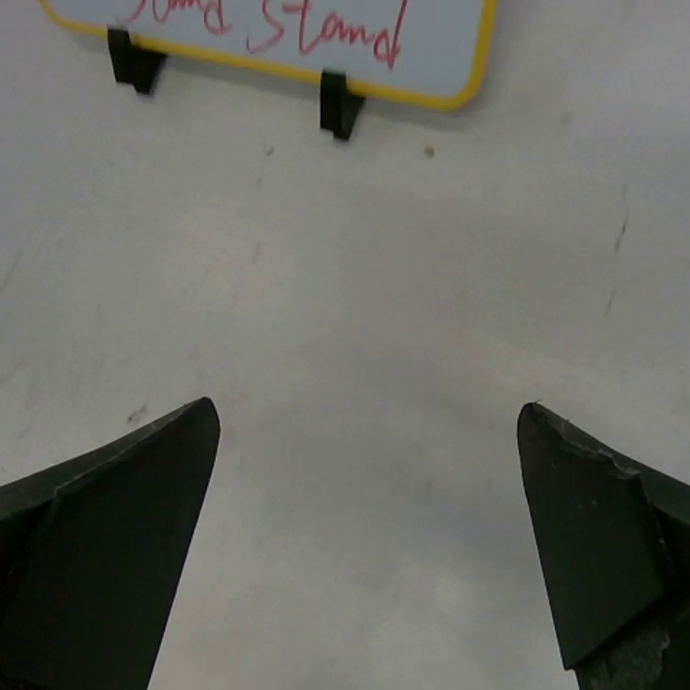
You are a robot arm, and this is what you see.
Someone who gets it wrong says the short red stroke at [219, 28] is on which side of the gripper in the camera view, right or left? -> right
If the image were flipped only top to bottom, which side of the yellow strip at [483, 42] would the short red stroke at [219, 28] be on, left or right? -> left
To put the yellow strip at [483, 42] dead centre, is aiming the camera a bit more to the right the correct fix? -> yes
